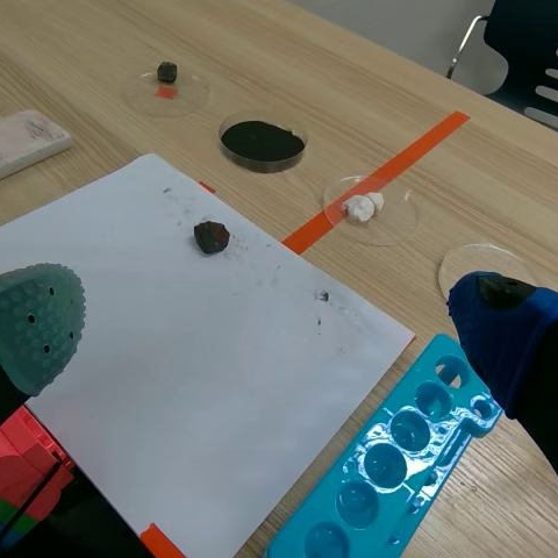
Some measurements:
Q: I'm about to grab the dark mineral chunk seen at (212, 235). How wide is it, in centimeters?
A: roughly 2.4cm
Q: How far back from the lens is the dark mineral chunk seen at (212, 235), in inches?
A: roughly 14.0in
